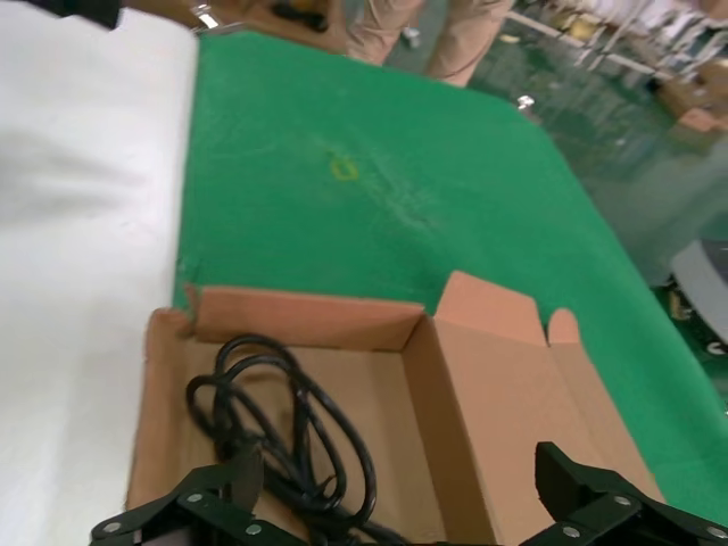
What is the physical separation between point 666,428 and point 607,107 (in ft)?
12.779

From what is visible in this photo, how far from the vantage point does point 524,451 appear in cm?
34.0

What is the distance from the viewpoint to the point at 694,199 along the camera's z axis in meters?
3.038

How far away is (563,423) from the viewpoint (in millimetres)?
400

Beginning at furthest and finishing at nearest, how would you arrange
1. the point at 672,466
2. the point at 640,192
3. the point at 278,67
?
the point at 640,192 → the point at 278,67 → the point at 672,466

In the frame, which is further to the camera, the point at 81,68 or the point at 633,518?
the point at 81,68

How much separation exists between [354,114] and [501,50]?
3600 mm

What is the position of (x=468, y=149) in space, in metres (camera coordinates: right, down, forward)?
(0.151, -0.187, 0.661)

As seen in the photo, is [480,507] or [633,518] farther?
[480,507]

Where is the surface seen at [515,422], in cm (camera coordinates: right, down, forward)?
(11.9, 11.7, 35.4)

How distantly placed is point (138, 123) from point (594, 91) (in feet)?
13.674

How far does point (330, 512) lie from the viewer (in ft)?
0.870

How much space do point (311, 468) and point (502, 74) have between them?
362.5cm

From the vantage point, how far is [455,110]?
727 millimetres

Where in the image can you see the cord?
(273, 410)

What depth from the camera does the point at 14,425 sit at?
0.872ft

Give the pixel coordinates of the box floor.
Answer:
(374,454)

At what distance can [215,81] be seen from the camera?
0.549 metres

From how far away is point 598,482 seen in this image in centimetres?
11.8
